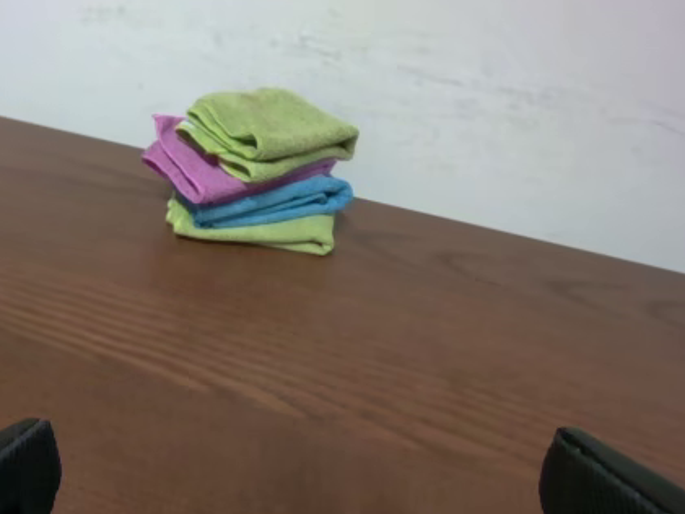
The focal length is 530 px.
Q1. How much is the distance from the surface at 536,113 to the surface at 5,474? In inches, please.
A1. My estimate is 24.1 in.

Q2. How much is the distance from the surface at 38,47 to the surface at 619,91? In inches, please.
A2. My estimate is 26.8 in.

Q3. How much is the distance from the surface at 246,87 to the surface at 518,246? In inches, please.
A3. My estimate is 14.3 in.

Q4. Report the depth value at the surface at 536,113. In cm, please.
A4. I'd say 59.5 cm.

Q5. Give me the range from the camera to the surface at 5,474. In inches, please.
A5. 3.0 in or so.

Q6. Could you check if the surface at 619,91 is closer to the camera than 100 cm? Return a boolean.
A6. true

